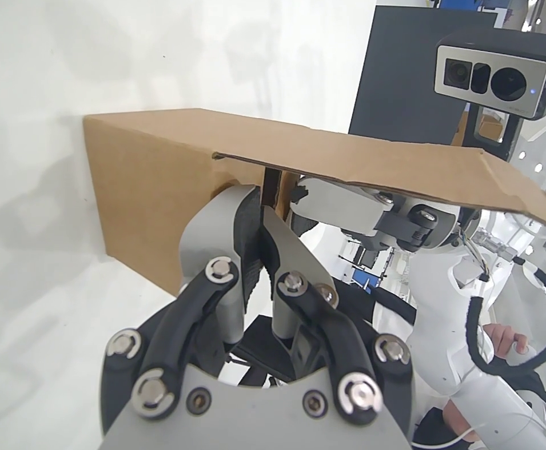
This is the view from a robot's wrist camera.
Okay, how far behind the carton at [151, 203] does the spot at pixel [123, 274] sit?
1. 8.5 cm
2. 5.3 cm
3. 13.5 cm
2.
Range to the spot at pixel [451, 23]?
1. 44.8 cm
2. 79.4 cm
2.
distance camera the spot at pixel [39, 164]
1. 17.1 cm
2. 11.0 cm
2.
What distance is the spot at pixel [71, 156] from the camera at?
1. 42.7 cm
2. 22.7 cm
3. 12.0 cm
3.
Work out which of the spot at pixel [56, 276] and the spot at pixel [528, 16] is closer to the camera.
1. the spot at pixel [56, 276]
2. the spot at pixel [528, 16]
1.
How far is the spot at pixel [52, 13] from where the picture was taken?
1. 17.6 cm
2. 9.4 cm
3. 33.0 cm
2.
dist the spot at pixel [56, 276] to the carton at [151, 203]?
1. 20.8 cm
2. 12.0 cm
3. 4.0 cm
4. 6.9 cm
4.
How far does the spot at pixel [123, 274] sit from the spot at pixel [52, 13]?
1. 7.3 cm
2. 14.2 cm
2.
